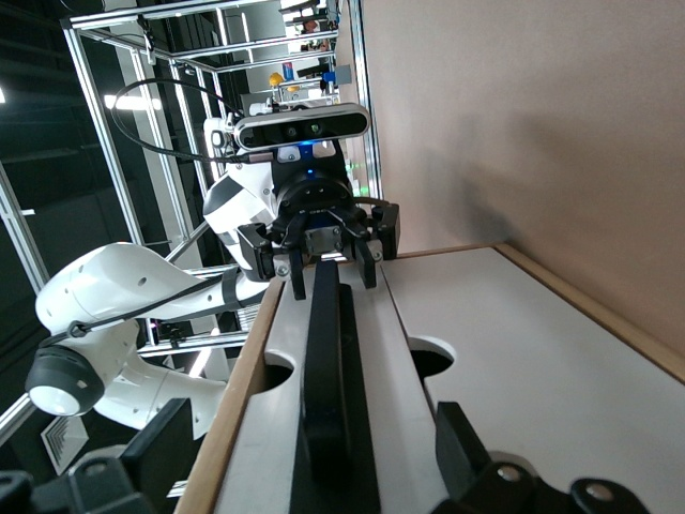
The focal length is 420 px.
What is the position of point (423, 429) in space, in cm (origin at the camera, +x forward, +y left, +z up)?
(15.3, -2.9, -6.3)

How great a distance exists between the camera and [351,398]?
173mm

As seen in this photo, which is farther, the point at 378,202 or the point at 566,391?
the point at 378,202

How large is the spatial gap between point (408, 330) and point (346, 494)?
0.362ft

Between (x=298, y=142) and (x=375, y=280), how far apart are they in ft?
0.418

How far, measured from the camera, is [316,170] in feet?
1.159

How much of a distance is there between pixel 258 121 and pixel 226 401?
21.4 cm

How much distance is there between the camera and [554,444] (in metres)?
0.141

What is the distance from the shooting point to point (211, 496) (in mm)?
134

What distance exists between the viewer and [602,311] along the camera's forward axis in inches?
8.71

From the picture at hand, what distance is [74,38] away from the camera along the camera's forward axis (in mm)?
1868

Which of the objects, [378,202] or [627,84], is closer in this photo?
[627,84]

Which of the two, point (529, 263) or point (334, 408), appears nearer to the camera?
point (334, 408)

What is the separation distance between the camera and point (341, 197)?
0.348 m

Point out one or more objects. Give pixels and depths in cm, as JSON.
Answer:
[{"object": "bar", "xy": [326, 365], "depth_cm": 15.9}]

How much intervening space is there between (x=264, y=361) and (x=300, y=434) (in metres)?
0.069

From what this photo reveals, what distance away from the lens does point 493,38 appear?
0.340 m

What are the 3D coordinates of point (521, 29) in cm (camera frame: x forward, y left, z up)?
(28.9, -12.4, 16.2)
